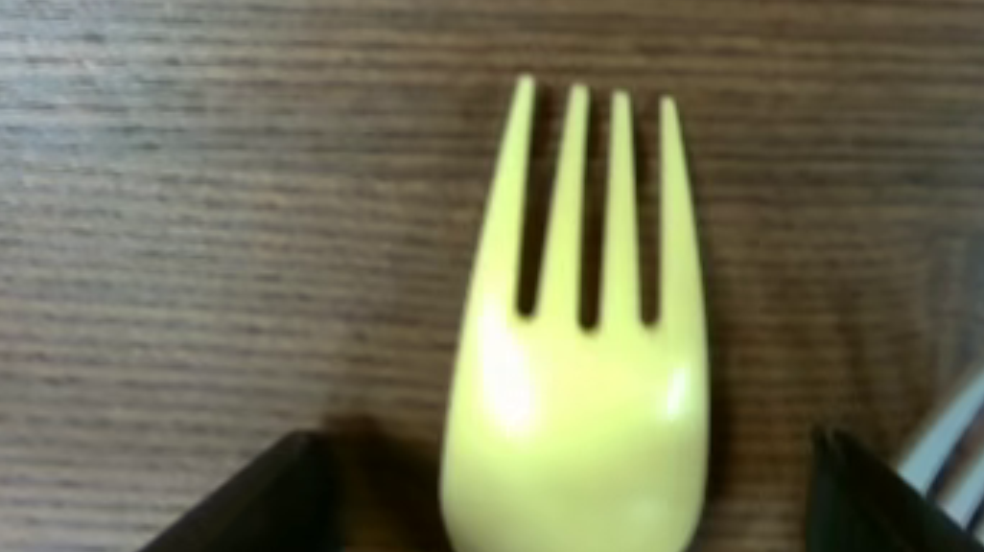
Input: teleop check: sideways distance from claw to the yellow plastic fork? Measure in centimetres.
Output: right: 0.1 cm
